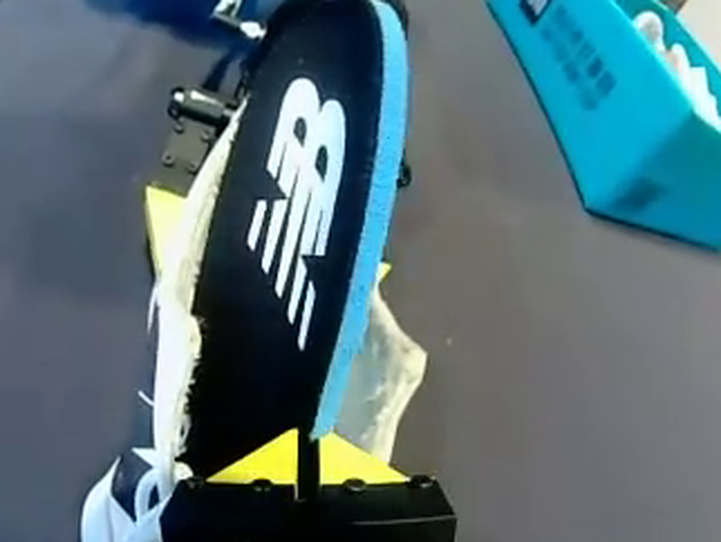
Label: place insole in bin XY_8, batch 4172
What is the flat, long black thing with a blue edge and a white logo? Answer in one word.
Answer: Insole
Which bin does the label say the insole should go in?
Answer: The label says it should go in bin XY_8.
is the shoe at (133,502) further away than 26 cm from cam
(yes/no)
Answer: no
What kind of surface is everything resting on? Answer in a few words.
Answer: A plain grey surface
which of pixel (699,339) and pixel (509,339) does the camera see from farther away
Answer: pixel (699,339)
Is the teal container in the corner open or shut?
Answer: The teal container is open.
